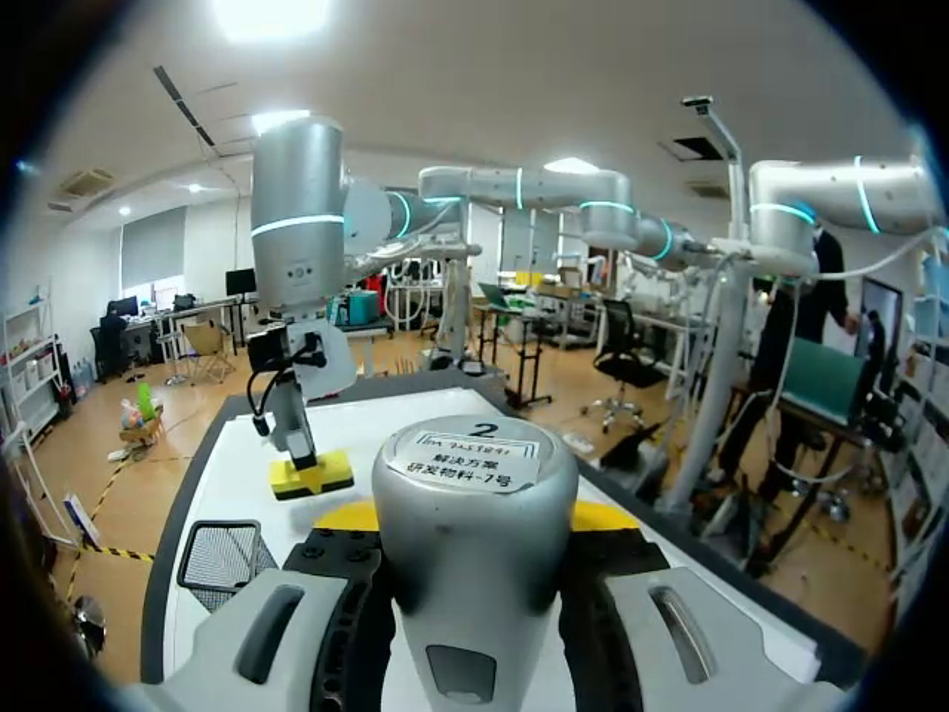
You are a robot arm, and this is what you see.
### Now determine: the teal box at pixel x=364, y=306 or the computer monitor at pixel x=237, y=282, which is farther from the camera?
The computer monitor, it's more distant.

